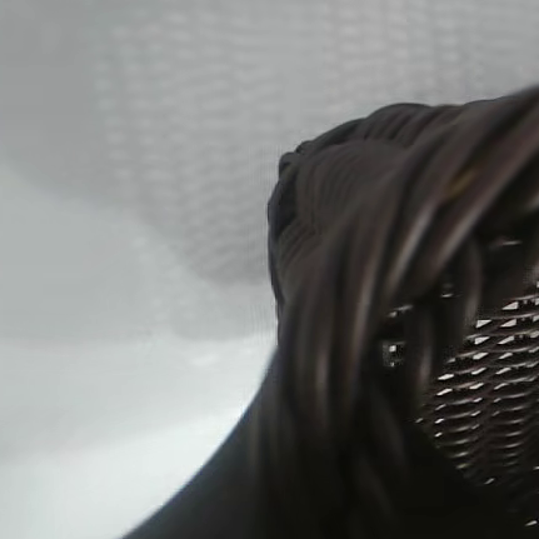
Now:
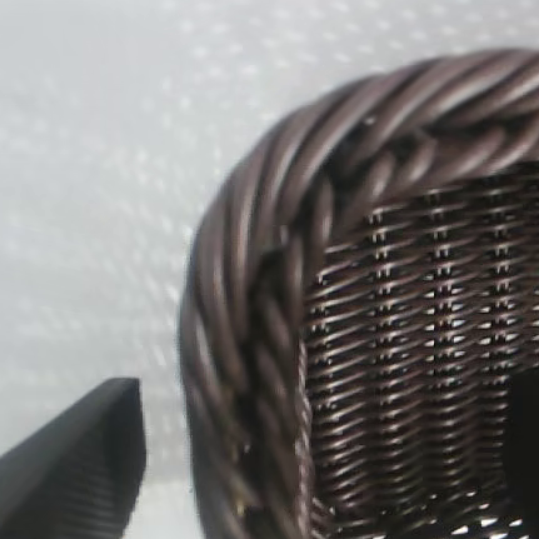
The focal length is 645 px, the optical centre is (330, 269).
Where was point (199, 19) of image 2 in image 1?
out of view
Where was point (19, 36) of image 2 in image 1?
out of view
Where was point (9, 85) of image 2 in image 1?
out of view
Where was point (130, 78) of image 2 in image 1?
out of view
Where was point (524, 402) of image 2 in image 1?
on the gripper
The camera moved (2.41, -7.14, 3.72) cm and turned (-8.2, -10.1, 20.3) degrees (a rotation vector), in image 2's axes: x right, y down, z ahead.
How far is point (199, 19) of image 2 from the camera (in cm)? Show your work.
Same point in image 1: out of view, so can't triangulate
Estimated depth ≈ 19.1 cm
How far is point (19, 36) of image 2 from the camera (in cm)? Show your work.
Same point in image 1: out of view, so can't triangulate
Estimated depth ≈ 17.8 cm
